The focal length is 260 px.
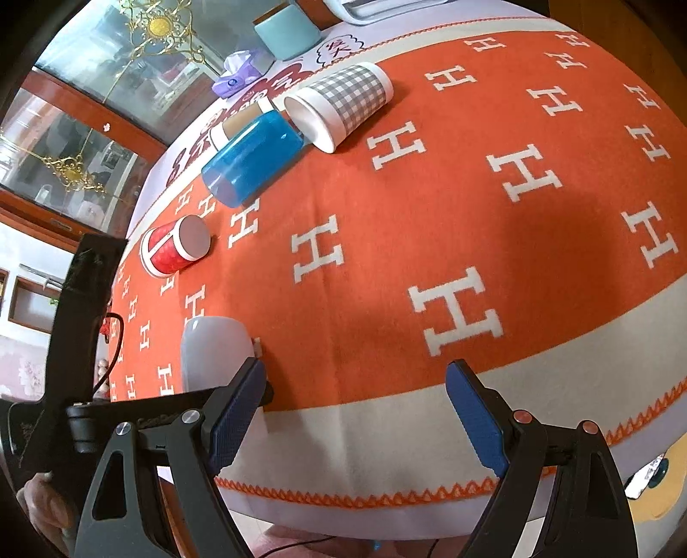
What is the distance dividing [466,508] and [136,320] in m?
0.541

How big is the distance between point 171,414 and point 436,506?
6.30 inches

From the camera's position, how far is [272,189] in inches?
10.04

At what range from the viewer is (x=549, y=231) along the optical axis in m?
0.134

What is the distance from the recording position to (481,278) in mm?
149

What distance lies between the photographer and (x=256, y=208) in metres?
0.258

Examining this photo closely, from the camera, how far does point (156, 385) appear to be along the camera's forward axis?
28.4 cm

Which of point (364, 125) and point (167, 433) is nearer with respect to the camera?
point (167, 433)

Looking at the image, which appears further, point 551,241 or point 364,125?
point 364,125

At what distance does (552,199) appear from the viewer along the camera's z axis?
136mm

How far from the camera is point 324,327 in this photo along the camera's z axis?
188 mm

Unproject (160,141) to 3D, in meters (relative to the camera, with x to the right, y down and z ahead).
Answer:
(-0.650, -0.512, 0.587)

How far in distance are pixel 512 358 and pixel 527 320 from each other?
24 mm

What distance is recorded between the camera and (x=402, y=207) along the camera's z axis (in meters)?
0.184

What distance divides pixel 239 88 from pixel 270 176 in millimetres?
451

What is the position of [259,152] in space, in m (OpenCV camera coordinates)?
(-0.094, -0.141, 0.221)

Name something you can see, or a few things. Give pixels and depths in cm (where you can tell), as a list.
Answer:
- red paper cup [176, 249]: 24.0 cm
- grey-checked paper cup [343, 102]: 17.8 cm
- blue plastic cup [253, 156]: 22.2 cm
- orange H-patterned tablecloth [429, 206]: 17.5 cm
- teal container [287, 30]
- purple tissue pack [241, 71]

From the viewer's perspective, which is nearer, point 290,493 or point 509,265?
point 509,265
